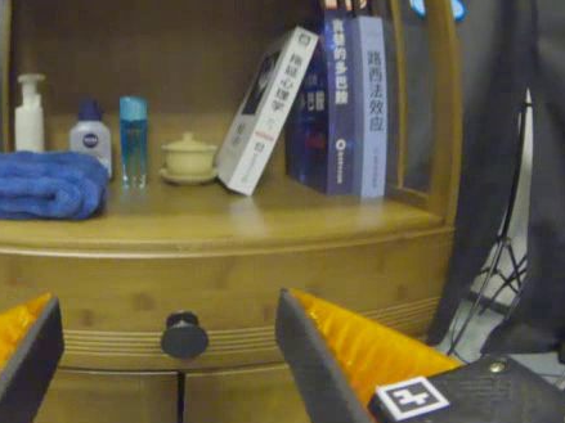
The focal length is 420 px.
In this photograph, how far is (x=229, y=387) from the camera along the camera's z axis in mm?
384

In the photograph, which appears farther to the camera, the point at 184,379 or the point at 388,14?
the point at 388,14

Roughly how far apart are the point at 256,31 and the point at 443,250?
515 mm

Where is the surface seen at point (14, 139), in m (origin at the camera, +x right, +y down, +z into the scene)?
(-0.416, -0.120, 0.556)

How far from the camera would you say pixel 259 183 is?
0.63 meters

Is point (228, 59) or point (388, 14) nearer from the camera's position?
point (388, 14)

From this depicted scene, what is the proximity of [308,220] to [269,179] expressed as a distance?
0.24 meters

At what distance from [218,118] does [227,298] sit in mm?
427

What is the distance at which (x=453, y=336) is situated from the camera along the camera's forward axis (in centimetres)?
130.6

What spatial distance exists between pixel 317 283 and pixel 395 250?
85 millimetres

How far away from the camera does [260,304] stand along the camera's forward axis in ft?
1.22

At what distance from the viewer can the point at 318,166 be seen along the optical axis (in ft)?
1.88

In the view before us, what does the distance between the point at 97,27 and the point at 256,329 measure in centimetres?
58.0

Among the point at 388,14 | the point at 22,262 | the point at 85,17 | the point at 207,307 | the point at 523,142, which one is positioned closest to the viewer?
the point at 22,262

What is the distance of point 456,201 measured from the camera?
419 mm

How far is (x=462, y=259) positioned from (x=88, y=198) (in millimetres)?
1038

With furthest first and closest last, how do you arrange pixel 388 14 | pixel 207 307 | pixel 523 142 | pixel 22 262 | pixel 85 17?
pixel 523 142 > pixel 85 17 > pixel 388 14 > pixel 207 307 > pixel 22 262

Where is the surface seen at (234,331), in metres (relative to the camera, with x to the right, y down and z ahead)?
(-0.037, 0.126, 0.371)

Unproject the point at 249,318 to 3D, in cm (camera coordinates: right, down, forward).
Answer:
(-2.5, 11.1, 37.2)

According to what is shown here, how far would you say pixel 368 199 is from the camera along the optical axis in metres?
0.52

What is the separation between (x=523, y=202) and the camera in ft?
3.99

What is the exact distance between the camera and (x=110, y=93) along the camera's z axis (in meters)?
0.62

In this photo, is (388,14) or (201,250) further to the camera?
(388,14)
